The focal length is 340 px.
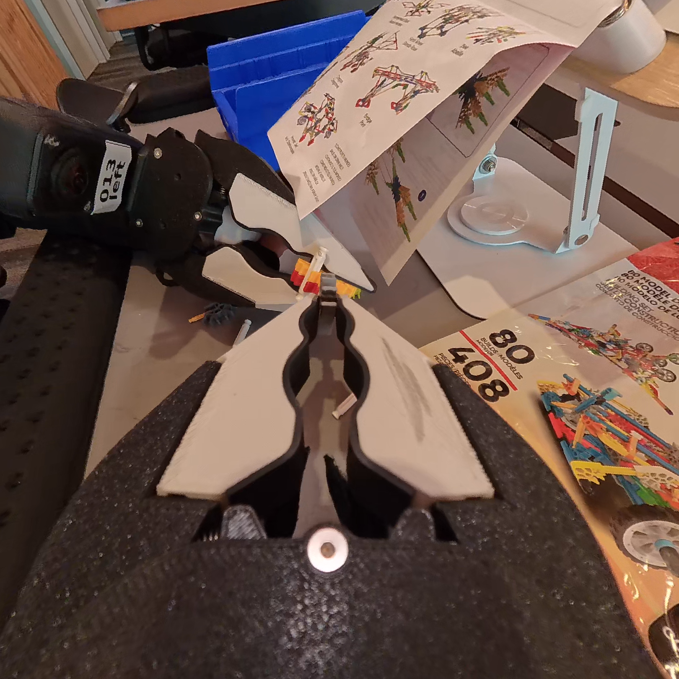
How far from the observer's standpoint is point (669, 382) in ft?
0.722

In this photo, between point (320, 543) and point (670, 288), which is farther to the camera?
point (670, 288)

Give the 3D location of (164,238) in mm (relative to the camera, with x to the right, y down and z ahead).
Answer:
(-110, -63, 208)

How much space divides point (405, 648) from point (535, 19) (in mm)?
239

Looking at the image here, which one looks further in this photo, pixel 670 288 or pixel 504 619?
pixel 670 288

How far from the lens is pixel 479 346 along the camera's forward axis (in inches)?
9.84

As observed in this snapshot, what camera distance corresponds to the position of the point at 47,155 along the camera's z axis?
0.130 m

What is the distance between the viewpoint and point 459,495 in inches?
2.53

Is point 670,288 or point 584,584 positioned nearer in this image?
point 584,584

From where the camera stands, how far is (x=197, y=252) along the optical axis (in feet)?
0.703

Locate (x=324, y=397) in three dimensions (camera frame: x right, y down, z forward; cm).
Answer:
(-1.2, 4.2, 24.4)

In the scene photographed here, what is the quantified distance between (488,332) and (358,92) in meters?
0.185

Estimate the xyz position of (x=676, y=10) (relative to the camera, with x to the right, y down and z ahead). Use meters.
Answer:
(0.136, -0.133, 0.139)

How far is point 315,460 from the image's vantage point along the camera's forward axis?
218 mm

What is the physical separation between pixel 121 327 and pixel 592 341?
385mm

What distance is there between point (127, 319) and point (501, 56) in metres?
0.337

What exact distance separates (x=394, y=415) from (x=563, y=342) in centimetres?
22.5

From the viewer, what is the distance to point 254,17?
67.6 centimetres

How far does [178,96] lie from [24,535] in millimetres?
677

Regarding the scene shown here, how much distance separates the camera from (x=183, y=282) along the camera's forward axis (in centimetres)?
21.7

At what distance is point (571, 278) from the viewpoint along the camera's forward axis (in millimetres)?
287
